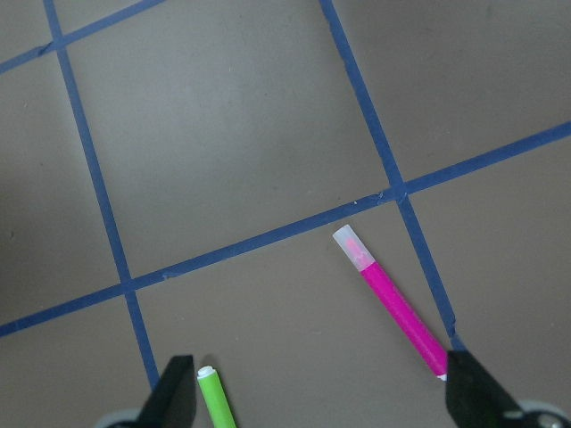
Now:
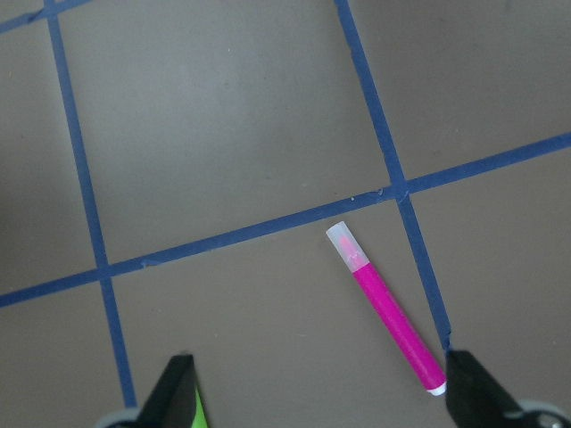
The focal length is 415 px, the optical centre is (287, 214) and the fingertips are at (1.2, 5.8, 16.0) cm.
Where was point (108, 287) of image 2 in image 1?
[132, 300]
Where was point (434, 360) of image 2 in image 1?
[441, 348]
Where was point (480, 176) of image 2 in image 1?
[473, 173]
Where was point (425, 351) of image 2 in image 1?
[432, 340]
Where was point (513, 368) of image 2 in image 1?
[516, 351]
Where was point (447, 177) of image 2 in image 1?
[442, 177]
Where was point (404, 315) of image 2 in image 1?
[411, 308]
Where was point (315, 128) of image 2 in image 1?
[316, 139]
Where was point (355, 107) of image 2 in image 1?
[352, 116]
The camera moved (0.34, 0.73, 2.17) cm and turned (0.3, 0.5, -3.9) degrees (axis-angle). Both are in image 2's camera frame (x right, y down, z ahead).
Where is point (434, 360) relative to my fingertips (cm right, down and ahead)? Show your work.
Match in image 1: (441, 348)
Lens distortion: small
Corrected for the turn = (441, 348) rotated by (-0.3, -0.5, 3.9) degrees = (428, 360)
Parallax in x = 428 − 434 = -6 px, too small to triangulate
Depth by eye ≈ 28.2 cm
Right of the camera = (x − centre x) × depth ÷ focal length = (434 − 287) × 28.2 ÷ 415 = 10.0 cm
Down from the camera = (y − centre y) × depth ÷ focal length = (360 − 214) × 28.2 ÷ 415 = 9.9 cm
Offset = (right, down, depth) − fingertips = (10.0, 9.9, 28.2) − (1.2, 5.8, 16.0) = (8.8, 4.1, 12.2) cm
Would closing now pinch that exact spot? no
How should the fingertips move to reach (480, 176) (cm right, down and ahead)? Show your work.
Match in image 1: (473, 173)
Lens distortion: small
Corrected for the turn = (473, 173) rotated by (-0.3, -0.5, 3.9) degrees = (471, 188)
Parallax in y = 188 − 176 = 12 px
Pixels from centre = 188 − 214 = -26 px
Depth = (focal length × move down − pixels from centre × move ahead) ÷ parallax = (415 × 0.73 − (-26) × 2.17) ÷ 12 = (302.95 − (-56.42)) ÷ 12 = 359.37 ÷ 12 = 29.9 cm
Right of the camera = (x − centre x) × depth ÷ focal length = (480 − 287) × 29.9 ÷ 415 = 13.9 cm
Down from the camera = (y − centre y) × depth ÷ focal length = (176 − 214) × 29.9 ÷ 415 = -2.7 cm
Offset = (right, down, depth) − fingertips = (13.9, -2.7, 29.9) − (1.2, 5.8, 16.0) = (12.7, -8.5, 13.9) cm
Would closing now pinch that exact spot? no
